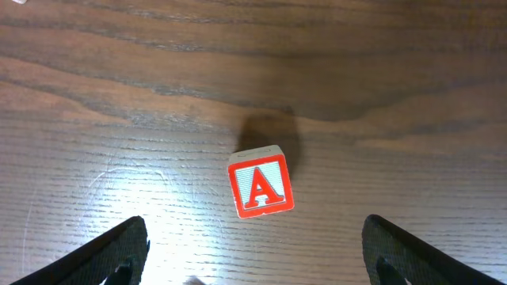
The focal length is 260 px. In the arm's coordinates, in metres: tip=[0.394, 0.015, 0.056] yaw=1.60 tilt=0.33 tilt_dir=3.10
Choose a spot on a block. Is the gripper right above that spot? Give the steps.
Block: pixel (257, 165)
Spot straight below the gripper: (249, 203)
Gap right in the picture ≈ 0.005 m
Gap up in the picture ≈ 0.020 m
Picture right, in the arm's axes = (cos(yaw), sin(yaw)) = (cos(1.60), sin(1.60)) = (-0.029, 1.000)
Picture up, in the arm's axes = (-sin(yaw), cos(yaw)) = (-1.000, -0.029)
Move = gap right × picture right + gap up × picture up = 0.005 × (-0.029, 1.000) + 0.020 × (-1.000, -0.029) = (-0.020, 0.004) m
Goal = tip + move = (0.394, 0.015) + (-0.020, 0.004) = (0.374, 0.019) m
Length of the move = √((-0.020)² + 0.004²) = 0.02040 m
Lined up (within 0.02 m)? 0.02040 ≥ 0.02, so no
